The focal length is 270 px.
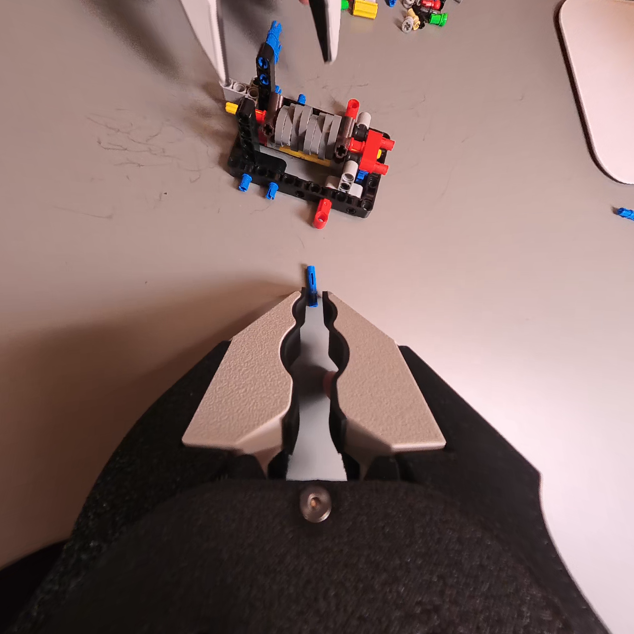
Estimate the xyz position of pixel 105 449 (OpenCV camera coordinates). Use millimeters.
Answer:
(-104, 65, 131)

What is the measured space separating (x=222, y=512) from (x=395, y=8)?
1.016 ft

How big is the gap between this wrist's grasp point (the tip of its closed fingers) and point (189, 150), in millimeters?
113

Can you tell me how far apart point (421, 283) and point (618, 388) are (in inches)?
6.22

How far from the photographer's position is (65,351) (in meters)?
0.134

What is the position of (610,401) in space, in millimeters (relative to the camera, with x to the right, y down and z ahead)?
(200, 57, 181)

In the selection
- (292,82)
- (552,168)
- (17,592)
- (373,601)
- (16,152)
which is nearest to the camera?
(373,601)

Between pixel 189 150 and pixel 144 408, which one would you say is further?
pixel 189 150

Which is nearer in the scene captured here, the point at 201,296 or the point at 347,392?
the point at 347,392

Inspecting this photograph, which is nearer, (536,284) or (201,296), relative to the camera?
(201,296)

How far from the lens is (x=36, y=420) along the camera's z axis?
0.419ft

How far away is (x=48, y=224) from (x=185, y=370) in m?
0.105

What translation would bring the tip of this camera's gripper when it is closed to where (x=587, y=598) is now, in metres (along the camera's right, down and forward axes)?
(0.163, 0.184, 0.007)

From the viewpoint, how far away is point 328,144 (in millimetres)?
145

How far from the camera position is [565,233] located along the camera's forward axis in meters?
0.194

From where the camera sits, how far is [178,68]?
163 millimetres

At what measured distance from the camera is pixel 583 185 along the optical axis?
0.202 metres

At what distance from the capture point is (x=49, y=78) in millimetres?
149

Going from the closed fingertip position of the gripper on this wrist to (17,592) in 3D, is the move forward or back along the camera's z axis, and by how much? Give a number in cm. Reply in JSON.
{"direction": "back", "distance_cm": 4.5}

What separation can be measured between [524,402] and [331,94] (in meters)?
0.238

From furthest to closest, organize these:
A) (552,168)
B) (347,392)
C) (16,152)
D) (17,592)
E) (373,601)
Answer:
(552,168) → (16,152) → (17,592) → (347,392) → (373,601)

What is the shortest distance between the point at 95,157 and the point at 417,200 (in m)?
0.193

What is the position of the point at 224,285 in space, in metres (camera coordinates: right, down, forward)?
(-0.053, -0.018, 0.151)

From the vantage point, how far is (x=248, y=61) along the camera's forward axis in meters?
0.171

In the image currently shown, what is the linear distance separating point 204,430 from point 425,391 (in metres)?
0.061

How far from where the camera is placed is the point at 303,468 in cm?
14.5

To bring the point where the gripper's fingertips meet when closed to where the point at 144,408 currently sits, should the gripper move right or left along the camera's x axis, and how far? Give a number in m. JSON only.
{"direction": "left", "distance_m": 0.088}
